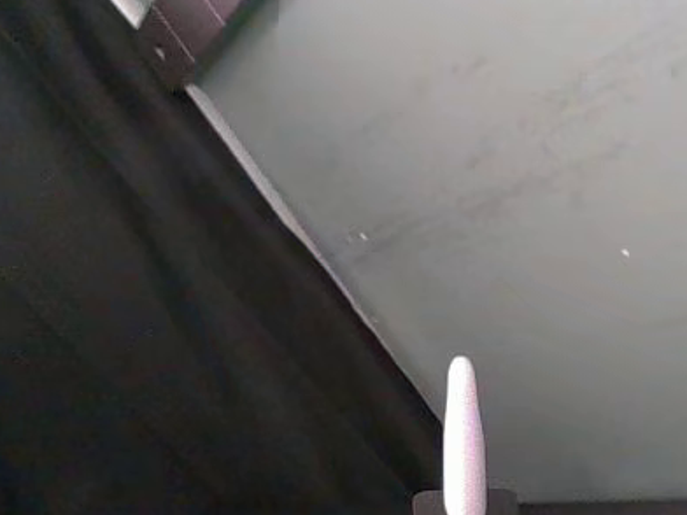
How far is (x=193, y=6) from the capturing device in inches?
31.82

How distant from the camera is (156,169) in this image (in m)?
0.932

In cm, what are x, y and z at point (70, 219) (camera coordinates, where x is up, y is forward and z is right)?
(4.8, 90.7, -34.0)

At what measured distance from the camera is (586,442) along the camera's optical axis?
837 mm

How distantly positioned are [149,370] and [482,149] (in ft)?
1.711

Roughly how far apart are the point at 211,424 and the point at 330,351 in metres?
0.185

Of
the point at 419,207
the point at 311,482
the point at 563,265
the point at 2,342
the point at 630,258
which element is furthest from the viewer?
the point at 311,482

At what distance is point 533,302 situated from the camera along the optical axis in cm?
77.1

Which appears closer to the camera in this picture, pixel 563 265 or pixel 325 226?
pixel 563 265

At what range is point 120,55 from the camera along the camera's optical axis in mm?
920

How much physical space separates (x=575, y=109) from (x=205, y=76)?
0.506m

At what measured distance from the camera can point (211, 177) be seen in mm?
936

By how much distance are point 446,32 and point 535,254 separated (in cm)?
25.3

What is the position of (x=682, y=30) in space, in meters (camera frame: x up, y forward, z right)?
(0.182, 0.523, 0.270)

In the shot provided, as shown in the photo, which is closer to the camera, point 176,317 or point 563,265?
point 563,265

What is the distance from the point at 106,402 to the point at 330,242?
35.0cm

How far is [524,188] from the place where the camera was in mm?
698

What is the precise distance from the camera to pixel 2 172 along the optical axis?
0.884 m

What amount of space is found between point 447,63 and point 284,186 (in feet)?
1.099

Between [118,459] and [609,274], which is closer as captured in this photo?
[609,274]

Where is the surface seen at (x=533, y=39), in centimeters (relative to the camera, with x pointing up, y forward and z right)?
(19.8, 60.8, 17.2)

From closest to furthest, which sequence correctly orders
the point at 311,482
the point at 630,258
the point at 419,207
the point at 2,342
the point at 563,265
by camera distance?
the point at 630,258, the point at 563,265, the point at 419,207, the point at 2,342, the point at 311,482

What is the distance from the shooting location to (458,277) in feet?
2.713
